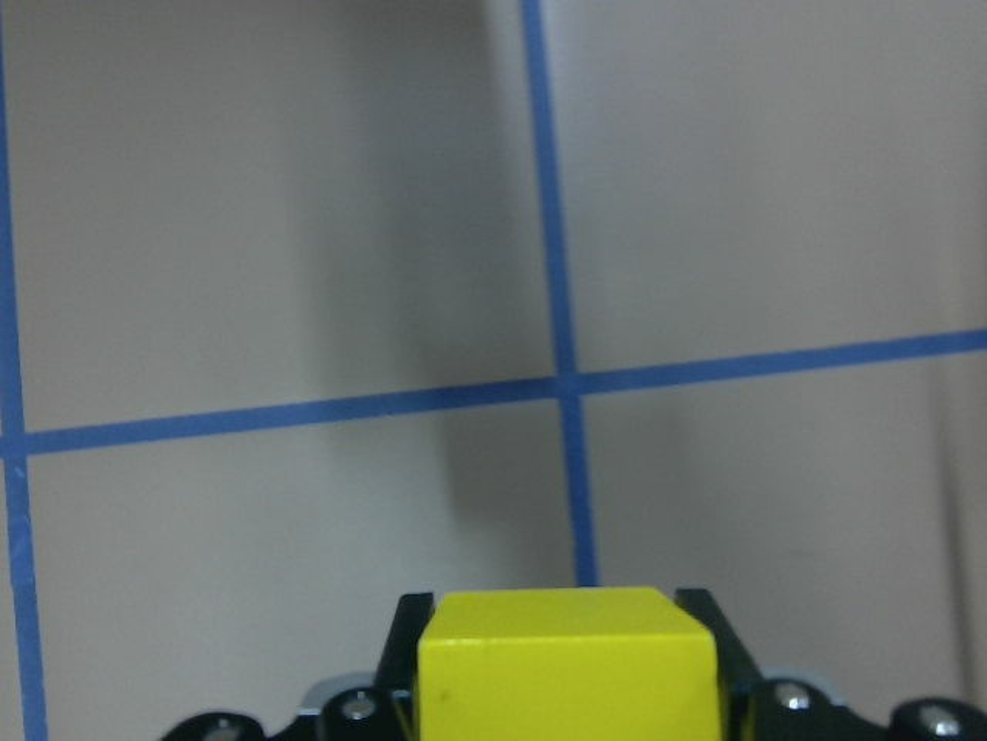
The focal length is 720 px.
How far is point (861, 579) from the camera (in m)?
0.316
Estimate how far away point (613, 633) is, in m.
0.130
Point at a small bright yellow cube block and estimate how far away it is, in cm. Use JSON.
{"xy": [529, 664], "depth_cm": 12.9}
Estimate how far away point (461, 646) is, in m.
0.129
